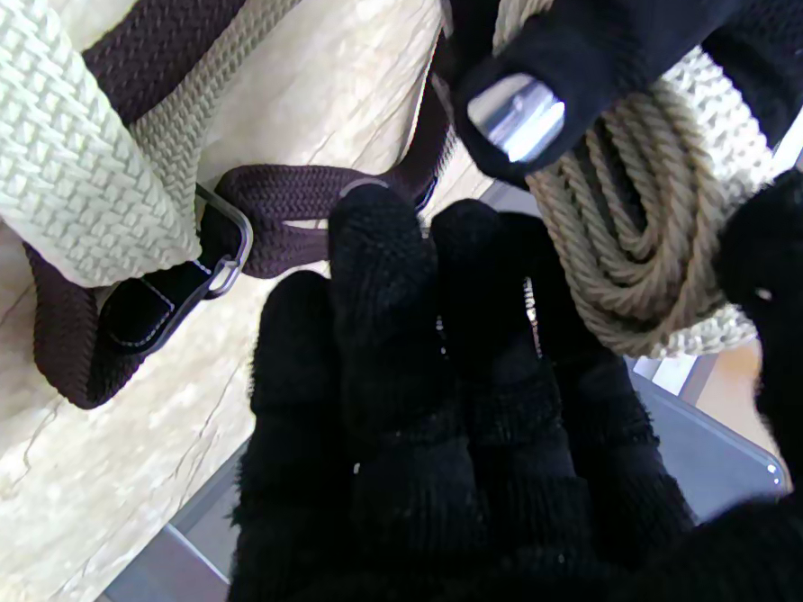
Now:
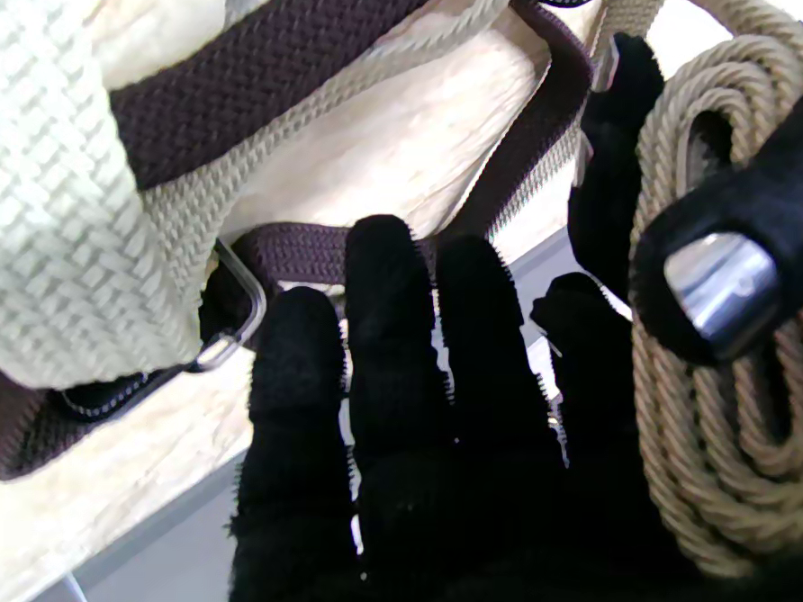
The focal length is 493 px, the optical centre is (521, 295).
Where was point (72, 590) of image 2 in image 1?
[174, 536]
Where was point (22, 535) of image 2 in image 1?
[118, 486]
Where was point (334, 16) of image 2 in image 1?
out of view
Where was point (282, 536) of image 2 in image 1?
on the gripper
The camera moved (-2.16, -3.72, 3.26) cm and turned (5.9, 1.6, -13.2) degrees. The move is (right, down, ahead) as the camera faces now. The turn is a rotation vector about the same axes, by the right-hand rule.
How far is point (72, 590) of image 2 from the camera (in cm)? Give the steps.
Match in image 1: (174, 536)
Lens distortion: too large to triangulate
Depth ≈ 30.9 cm
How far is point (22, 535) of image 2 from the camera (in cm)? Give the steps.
Match in image 1: (118, 486)
Lens distortion: too large to triangulate
Depth ≈ 24.6 cm
